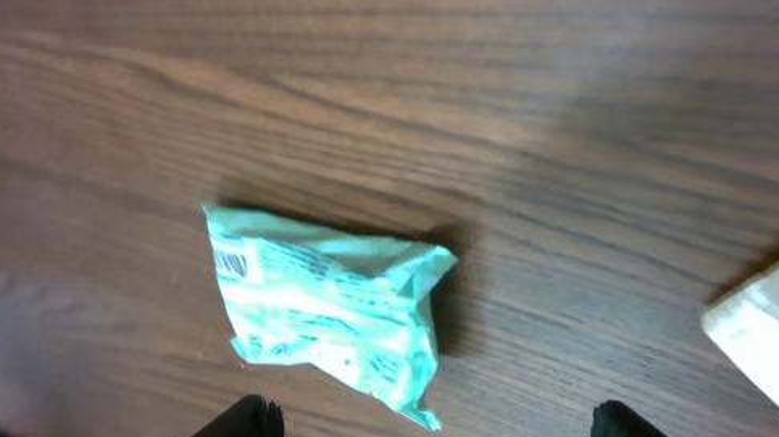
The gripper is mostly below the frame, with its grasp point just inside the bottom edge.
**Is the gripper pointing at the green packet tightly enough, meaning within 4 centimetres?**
nope

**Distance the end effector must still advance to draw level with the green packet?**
About 10.3 centimetres along the axis.

